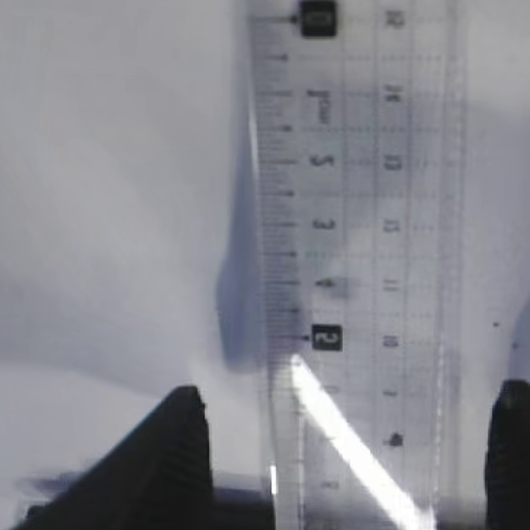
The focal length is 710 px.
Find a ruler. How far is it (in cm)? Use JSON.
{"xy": [355, 61], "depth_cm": 10.1}
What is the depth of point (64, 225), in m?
0.120
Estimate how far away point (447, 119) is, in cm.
10.5
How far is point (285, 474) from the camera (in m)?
0.143
